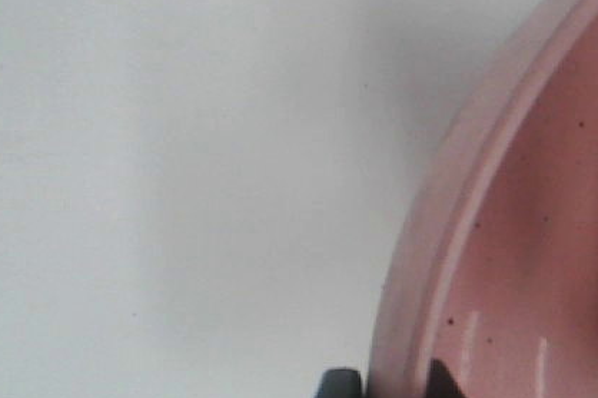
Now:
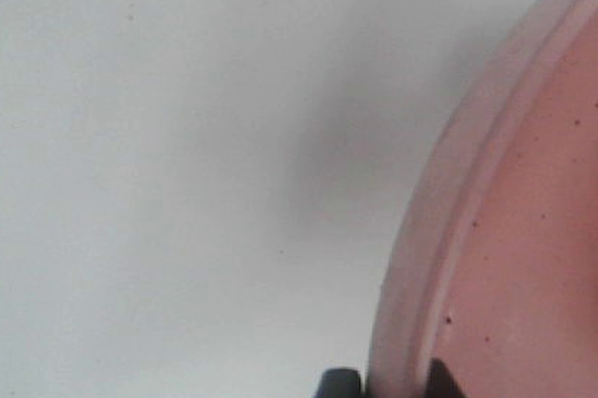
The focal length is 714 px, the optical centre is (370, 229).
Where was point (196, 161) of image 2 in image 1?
out of view
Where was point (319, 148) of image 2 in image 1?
[121, 188]
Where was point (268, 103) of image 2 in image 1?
[42, 162]
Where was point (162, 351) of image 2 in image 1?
out of view
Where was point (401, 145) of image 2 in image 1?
[216, 154]
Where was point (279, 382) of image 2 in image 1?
out of view
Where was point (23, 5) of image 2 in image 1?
out of view
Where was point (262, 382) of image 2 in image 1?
out of view
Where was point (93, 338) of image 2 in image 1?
out of view
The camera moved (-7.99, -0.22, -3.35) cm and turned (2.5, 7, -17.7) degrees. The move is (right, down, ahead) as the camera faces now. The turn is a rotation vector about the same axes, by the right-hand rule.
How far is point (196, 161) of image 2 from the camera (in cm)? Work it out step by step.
Match in image 1: out of view, so can't triangulate
Depth: about 23.3 cm
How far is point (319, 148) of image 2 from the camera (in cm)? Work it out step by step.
Match in image 1: (121, 188)
Lens distortion: small
Without the rotation = (121, 188) rotated by (-2.5, -7, 17.7) degrees = (42, 127)
Disparity in x = 42 - 319 = -277 px
Pixels from centre = 42 - 370 = -328 px
Depth = (focal length * move right - pixels from centre * move ahead) / disparity = (714 * (-7.99) - (-328) * (-3.35)) / (-277) = (-5704.86 - 1098.8) / (-277) = -6803.66 / (-277) = 24.6 cm
